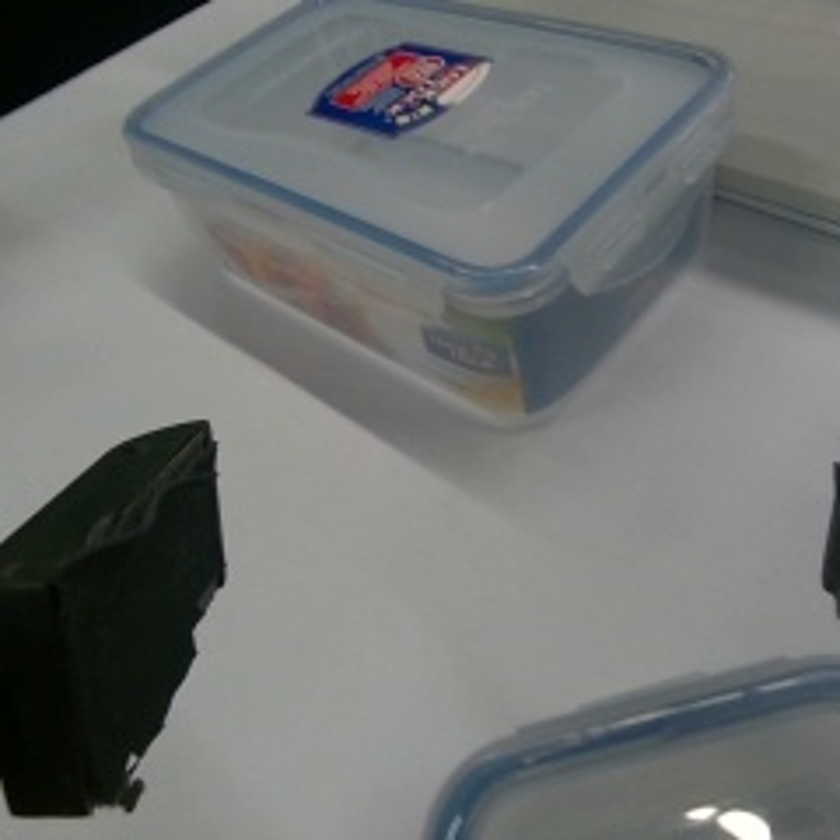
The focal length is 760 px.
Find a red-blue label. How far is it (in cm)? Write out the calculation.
Pixel: (414, 78)
Edge pixels: (336, 122), (468, 56)
Apparent size = sqrt((468 - 336)^2 + (122 - 56)^2) = 148 px
Physical size ≈ 5.1 cm
Depth = focal length * physical size / apparent size = 760 * 5.1 / 148 = 26.2 cm
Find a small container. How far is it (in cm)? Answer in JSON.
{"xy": [435, 162], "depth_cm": 22.6}
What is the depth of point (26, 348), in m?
0.318
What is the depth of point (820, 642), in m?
0.187
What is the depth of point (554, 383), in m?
0.243
